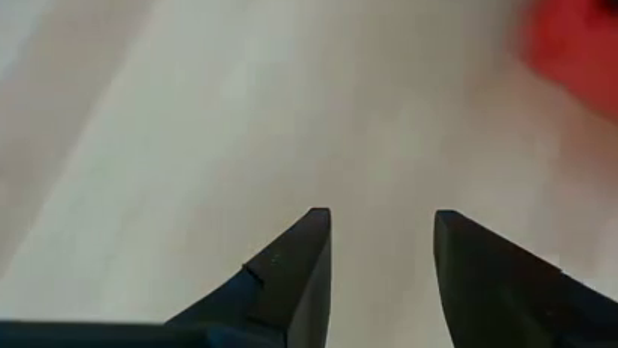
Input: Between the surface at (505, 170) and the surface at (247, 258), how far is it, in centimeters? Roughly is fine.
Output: About 15 centimeters
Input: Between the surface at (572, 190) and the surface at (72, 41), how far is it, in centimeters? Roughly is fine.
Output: About 28 centimeters
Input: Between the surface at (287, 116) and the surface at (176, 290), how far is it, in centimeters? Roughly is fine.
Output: About 10 centimeters
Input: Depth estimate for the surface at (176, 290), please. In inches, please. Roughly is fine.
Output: About 10 inches
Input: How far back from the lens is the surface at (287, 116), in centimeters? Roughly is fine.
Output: About 26 centimeters
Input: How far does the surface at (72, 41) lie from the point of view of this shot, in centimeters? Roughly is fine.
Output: About 25 centimeters
